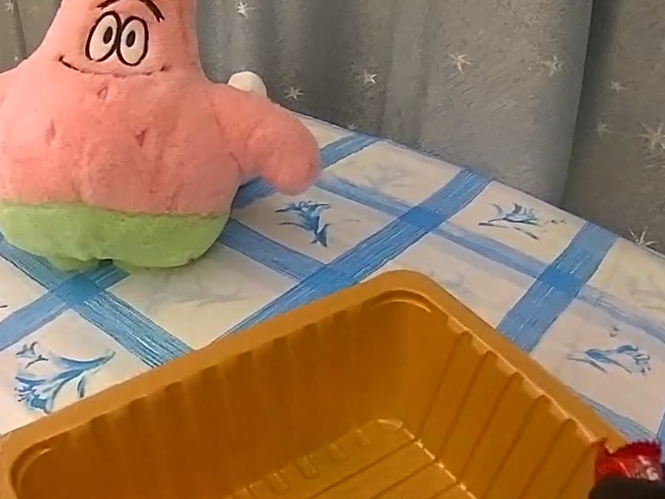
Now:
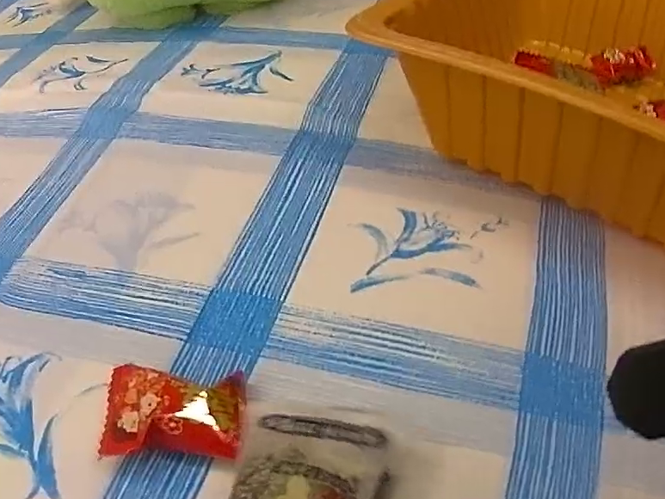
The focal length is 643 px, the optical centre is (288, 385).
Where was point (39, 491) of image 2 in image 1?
out of view
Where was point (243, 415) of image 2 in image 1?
out of view
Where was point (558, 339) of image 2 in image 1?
out of view
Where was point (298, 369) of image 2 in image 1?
out of view
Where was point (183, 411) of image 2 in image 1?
out of view
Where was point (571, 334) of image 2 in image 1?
out of view
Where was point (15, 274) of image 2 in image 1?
out of view
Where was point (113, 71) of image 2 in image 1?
out of view
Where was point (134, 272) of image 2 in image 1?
out of view
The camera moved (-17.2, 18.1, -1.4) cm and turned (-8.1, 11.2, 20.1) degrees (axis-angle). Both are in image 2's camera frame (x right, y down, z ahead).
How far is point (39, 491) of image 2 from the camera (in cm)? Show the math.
In image 1: out of view, so can't triangulate
Estimated depth ≈ 19.4 cm
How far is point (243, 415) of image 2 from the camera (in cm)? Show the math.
In image 1: out of view, so can't triangulate
Estimated depth ≈ 20.1 cm
